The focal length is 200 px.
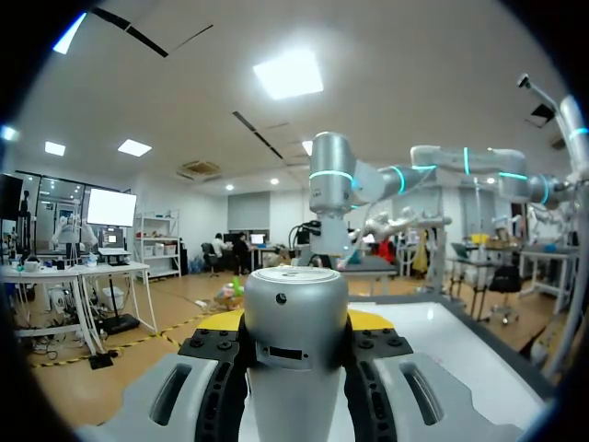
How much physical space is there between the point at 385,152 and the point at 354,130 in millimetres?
1039

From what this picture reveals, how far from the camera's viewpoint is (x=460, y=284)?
6.130ft

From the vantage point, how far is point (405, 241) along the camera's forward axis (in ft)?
15.766

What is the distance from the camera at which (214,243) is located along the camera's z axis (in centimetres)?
528.2

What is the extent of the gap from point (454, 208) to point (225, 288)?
6013 mm

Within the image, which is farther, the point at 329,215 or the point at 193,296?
the point at 193,296

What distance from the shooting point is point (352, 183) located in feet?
1.396

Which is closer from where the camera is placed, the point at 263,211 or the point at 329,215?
the point at 329,215

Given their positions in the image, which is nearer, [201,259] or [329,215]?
[329,215]

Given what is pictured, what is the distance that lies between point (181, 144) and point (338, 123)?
2.611 metres

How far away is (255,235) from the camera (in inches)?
227.04

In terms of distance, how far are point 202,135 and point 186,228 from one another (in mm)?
3112

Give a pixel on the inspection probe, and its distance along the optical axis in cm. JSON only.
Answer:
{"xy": [294, 313], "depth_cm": 7.1}

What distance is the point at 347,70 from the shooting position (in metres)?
1.453

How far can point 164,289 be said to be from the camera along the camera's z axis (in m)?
2.933

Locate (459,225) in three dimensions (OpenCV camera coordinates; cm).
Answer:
(467.4, -7.5, 425.8)

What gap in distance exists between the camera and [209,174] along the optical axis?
14.318ft

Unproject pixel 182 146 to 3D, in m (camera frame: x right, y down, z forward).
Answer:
(-2.070, -1.440, 2.812)
